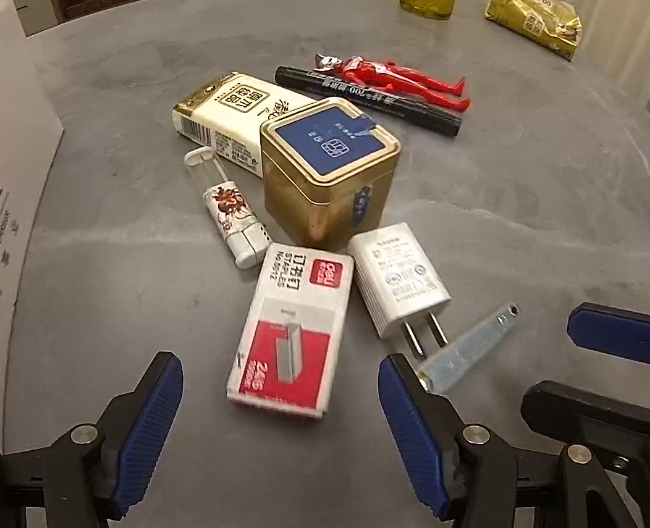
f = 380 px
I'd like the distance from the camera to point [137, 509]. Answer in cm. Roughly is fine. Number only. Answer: 11
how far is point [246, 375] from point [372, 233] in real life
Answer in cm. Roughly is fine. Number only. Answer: 8
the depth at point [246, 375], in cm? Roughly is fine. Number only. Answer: 13
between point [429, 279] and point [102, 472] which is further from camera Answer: point [429, 279]
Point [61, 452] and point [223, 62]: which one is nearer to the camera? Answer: point [61, 452]
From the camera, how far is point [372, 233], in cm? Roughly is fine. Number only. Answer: 17
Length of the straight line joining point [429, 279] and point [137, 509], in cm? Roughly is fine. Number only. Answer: 15
